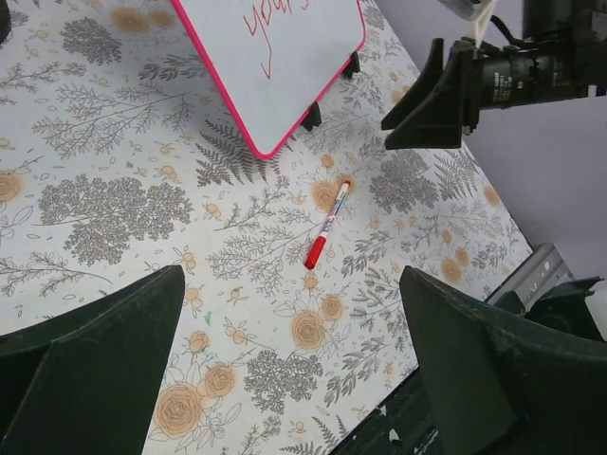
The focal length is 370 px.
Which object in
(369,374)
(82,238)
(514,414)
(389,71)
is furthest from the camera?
(389,71)

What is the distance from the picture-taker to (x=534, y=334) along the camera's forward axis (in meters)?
0.083

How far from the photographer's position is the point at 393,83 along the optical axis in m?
0.650

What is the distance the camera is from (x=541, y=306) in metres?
0.436

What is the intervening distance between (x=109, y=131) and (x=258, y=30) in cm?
18.8

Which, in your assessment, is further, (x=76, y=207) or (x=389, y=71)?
(x=389, y=71)

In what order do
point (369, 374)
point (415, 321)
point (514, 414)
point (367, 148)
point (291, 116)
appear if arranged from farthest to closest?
point (367, 148)
point (291, 116)
point (369, 374)
point (415, 321)
point (514, 414)

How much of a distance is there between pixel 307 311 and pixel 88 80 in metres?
0.334

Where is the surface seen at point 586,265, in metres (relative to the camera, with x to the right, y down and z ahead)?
(0.532, 0.064, 0.673)

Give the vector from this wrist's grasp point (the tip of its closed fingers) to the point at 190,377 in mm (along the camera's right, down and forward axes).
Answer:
(-91, 110, 174)

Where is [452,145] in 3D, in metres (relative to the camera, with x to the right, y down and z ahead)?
(0.170, -0.093, 0.402)

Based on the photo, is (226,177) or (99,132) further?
(226,177)

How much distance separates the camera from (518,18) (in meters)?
0.605

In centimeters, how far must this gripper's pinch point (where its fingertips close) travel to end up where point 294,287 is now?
26.0

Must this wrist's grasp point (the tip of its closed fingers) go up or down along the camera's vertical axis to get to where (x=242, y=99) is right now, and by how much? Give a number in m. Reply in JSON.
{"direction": "up", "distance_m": 0.154}

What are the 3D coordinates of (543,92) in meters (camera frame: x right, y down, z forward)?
(0.250, -0.140, 0.371)

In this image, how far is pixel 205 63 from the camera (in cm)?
34.3

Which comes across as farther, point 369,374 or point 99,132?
point 369,374

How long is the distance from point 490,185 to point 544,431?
27.47 inches

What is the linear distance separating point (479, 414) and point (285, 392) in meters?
0.297

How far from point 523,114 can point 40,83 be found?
0.707 metres

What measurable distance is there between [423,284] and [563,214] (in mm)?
693

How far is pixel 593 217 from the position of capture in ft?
2.075

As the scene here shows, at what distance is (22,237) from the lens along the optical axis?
30.2 cm

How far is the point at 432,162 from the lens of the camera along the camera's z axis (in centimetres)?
61.8

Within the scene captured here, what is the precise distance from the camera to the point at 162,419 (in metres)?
0.302

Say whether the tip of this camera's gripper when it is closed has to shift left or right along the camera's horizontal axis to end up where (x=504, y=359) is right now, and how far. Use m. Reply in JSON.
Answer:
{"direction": "right", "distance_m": 0.045}
